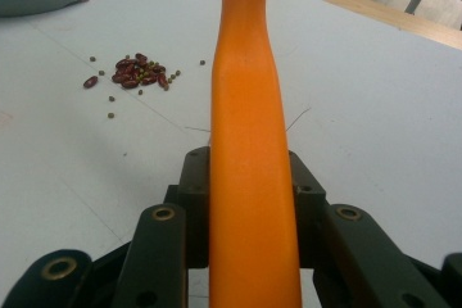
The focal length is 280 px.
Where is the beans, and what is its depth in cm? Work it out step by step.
Location: (137, 72)
Edges: (116, 71), (166, 71)
Size in the image = 166 - 116 = 50 px
Physical size ≈ 4.9 cm
Depth = focal length · physical size / size in the image = 280 · 4.9 / 50 = 27.4 cm
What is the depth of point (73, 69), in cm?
27.5
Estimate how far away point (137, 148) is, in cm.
22.1
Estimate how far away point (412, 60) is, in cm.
30.2
